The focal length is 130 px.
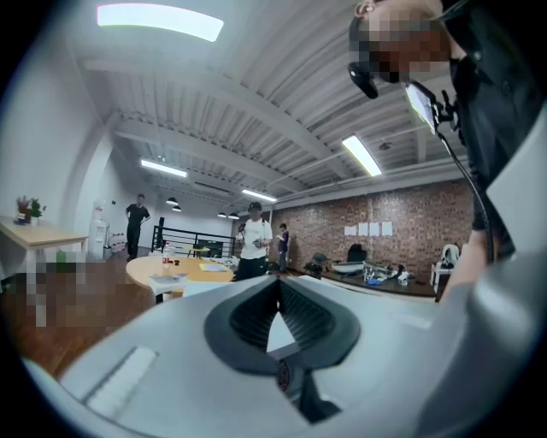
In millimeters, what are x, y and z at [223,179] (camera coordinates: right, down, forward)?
(-1704, -1125, 4112)

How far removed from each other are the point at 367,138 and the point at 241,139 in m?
2.308

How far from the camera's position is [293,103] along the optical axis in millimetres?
1429

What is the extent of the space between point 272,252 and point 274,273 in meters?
1.185

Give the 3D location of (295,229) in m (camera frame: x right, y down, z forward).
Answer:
(0.699, 0.566, 4.223)

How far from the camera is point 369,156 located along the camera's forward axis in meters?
1.444

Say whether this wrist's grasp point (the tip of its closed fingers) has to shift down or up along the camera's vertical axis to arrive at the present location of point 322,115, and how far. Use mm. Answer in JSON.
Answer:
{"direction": "up", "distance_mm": 1462}

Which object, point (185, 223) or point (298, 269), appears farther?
point (185, 223)

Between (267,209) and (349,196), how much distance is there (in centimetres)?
343.3

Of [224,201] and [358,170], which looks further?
[224,201]

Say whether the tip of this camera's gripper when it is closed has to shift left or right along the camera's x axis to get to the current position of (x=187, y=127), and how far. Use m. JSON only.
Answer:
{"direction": "left", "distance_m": 1.619}

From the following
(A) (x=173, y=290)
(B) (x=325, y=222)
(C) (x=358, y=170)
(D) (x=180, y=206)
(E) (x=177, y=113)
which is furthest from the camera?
(D) (x=180, y=206)

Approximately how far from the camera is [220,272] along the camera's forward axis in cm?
108.0

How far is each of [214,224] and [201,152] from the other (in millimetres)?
3007

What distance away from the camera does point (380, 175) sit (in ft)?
7.026

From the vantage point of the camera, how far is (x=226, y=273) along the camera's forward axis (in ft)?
3.564

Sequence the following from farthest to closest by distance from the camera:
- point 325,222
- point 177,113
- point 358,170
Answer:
point 325,222
point 358,170
point 177,113

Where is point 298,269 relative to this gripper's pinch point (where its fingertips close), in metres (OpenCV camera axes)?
(0.746, 1.685, 3.640)

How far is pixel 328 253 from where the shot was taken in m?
3.121

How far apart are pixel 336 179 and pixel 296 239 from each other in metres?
2.190

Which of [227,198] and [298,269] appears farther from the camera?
[227,198]

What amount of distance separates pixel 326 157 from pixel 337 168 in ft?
1.396

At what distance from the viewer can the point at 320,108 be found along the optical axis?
1438 millimetres

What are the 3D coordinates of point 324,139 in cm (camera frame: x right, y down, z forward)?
(88.4, -129.9, 201.8)

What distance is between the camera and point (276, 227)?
494.5cm

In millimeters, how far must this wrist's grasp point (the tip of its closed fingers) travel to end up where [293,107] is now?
2072

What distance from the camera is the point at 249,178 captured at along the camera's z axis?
3907mm
